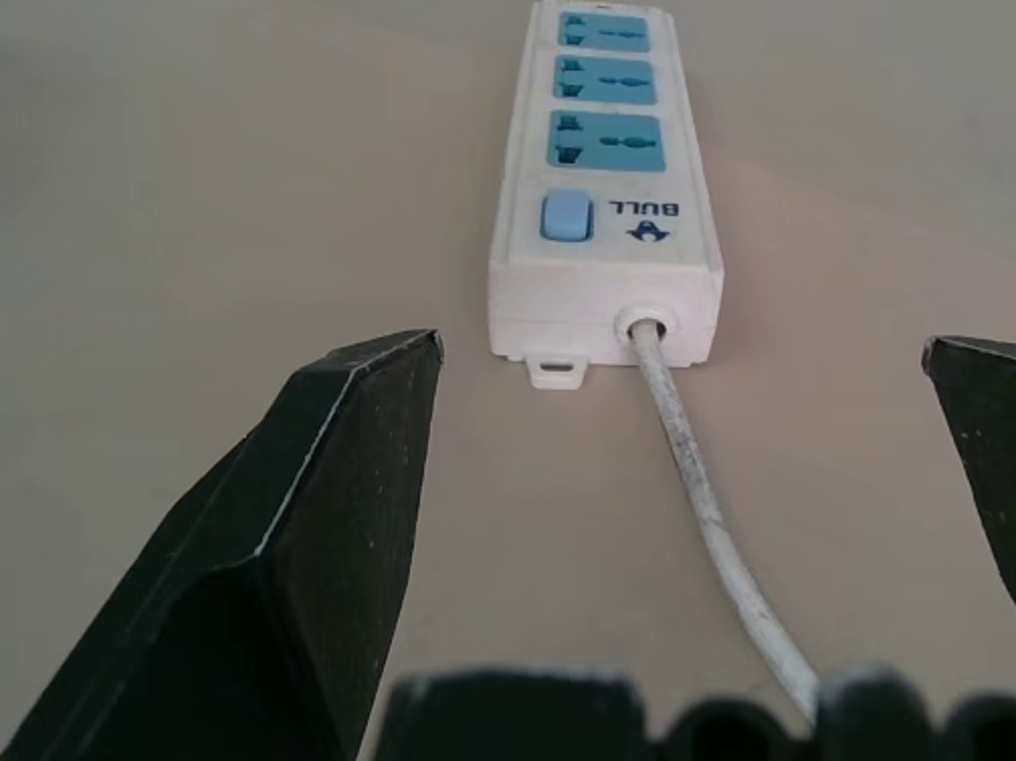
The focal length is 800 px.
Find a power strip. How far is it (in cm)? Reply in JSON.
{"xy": [604, 245], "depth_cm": 21.0}
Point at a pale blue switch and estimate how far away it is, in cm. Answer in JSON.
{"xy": [568, 210], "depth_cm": 21.2}
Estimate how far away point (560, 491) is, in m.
0.196
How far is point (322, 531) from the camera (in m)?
0.065
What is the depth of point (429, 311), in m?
0.240
